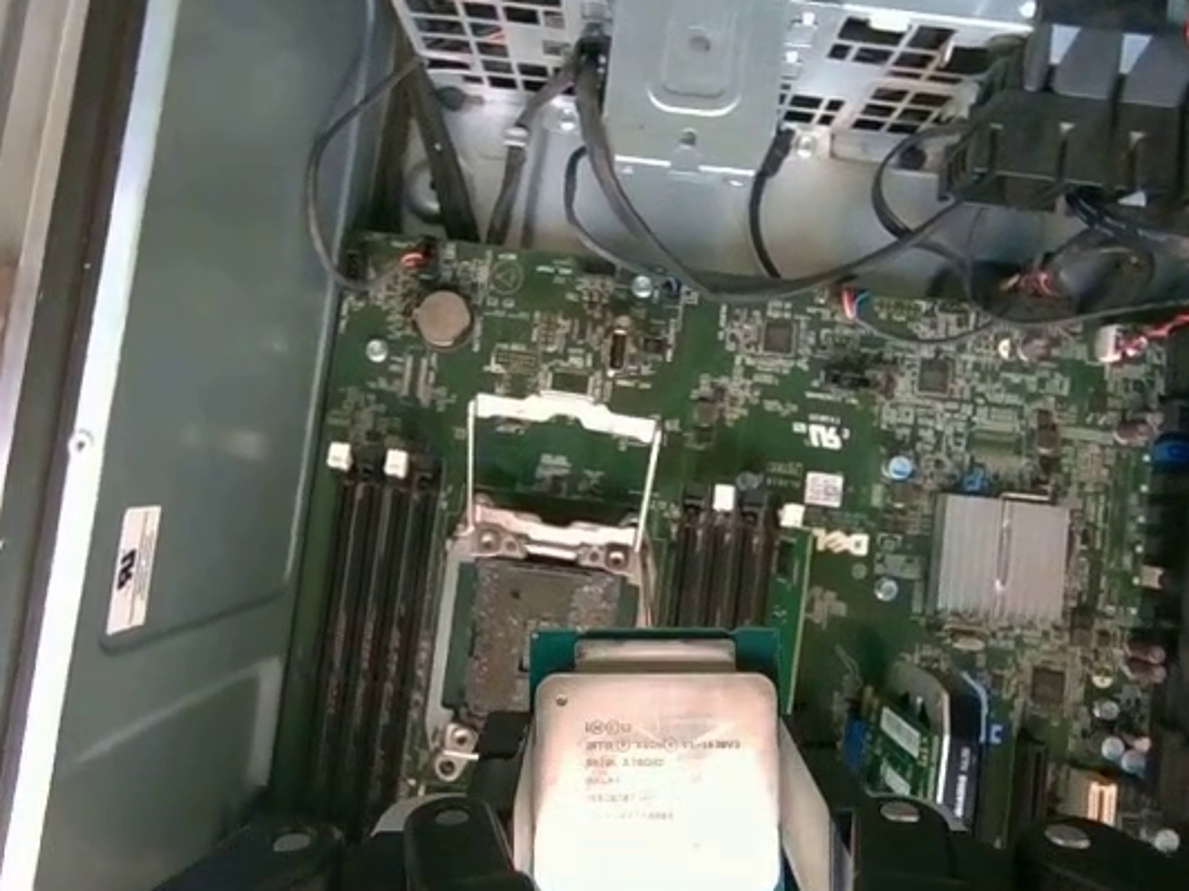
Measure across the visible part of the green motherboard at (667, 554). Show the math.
True size ≈ 30.1 cm
Endpoints: (310, 526), (1139, 592)
Apparent size = √((1139 - 310)² + (592 - 526)²) = 832 px
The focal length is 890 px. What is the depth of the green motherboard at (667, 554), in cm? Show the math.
Depth = focal length × true size / apparent size = 890 × 30.1 / 832 = 32.2 cm
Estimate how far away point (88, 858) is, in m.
0.217
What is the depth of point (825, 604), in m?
0.319
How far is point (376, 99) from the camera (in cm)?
31.5
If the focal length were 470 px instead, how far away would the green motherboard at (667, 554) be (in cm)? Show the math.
Depth = focal length × true size / apparent size = 470 × 30.1 / 832 = 17.0 cm
